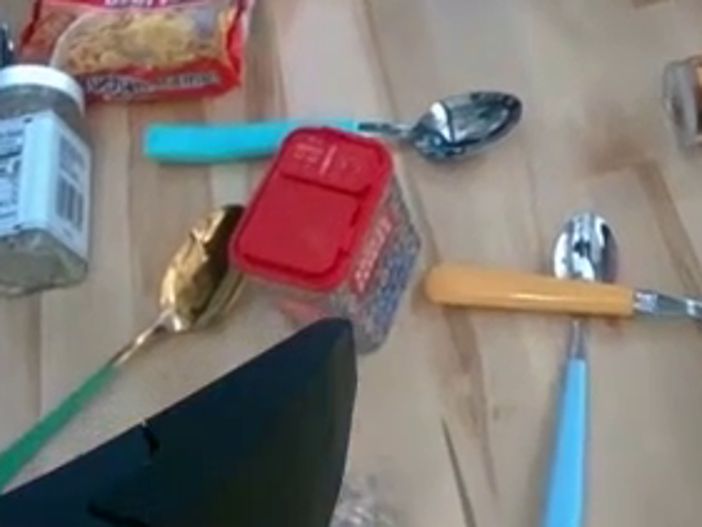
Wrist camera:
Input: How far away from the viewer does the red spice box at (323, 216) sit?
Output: About 318 mm from the camera.
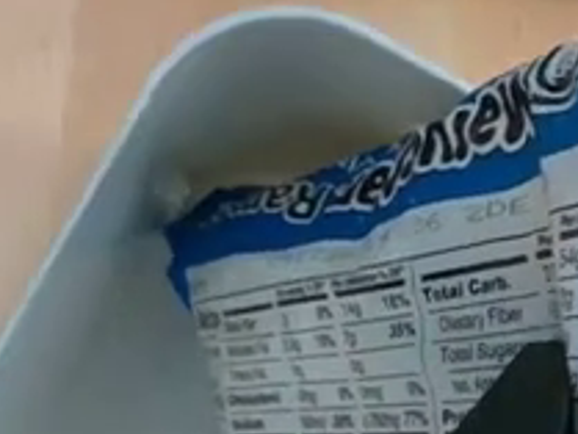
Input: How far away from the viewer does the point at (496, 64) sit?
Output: About 231 mm from the camera.
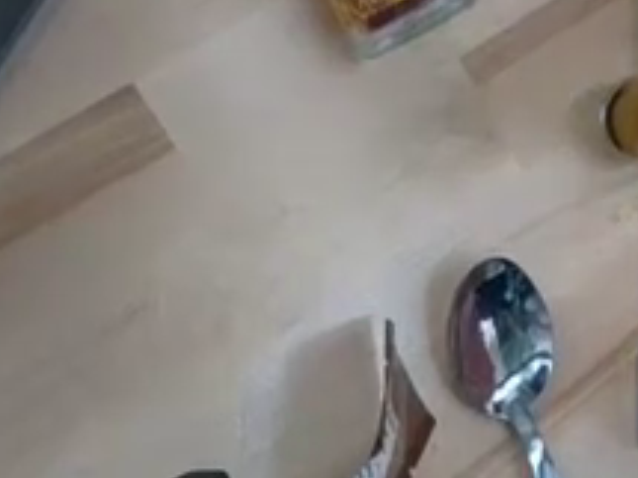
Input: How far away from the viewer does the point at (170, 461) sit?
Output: About 303 mm from the camera.
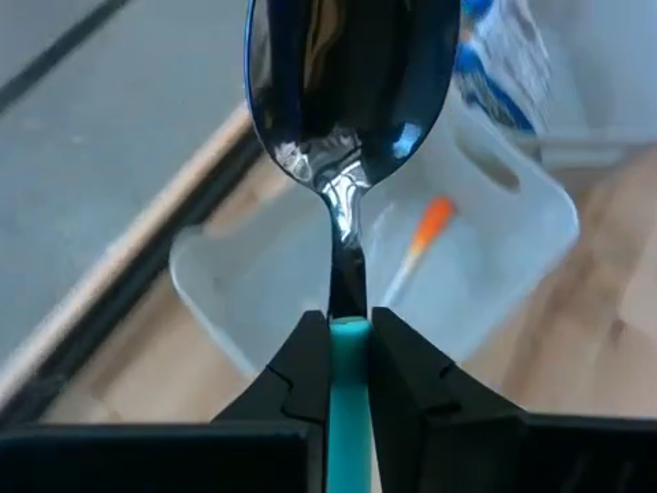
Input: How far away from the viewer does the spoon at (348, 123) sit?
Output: About 92 mm from the camera.
